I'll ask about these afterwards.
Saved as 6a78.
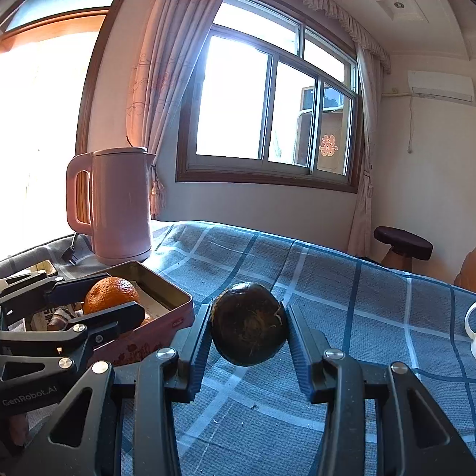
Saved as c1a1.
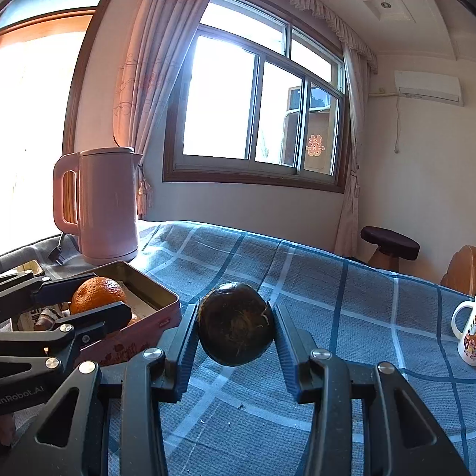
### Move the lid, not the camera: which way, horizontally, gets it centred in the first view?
Right.

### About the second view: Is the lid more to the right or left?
Left.

